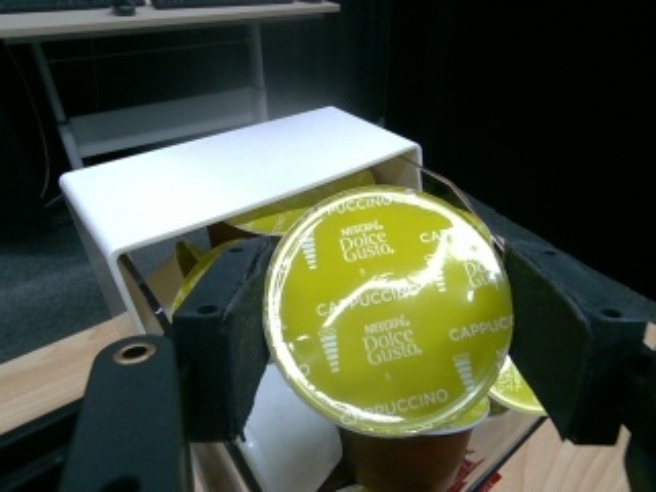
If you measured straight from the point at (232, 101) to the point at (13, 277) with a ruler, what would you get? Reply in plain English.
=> Estimated: 1.03 m.
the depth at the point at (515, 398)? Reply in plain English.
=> Somewhere near 0.14 m.
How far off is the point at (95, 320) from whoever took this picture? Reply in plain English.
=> Roughly 1.33 m from the viewpoint.
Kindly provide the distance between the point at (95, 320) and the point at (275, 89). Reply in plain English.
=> 1.18 m
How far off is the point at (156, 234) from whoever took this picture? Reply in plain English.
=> Looks like 0.14 m.
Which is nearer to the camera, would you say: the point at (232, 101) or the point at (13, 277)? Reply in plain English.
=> Closer: the point at (13, 277)
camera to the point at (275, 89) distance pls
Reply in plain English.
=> Maybe 1.94 m.
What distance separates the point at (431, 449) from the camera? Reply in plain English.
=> 0.13 m, roughly.
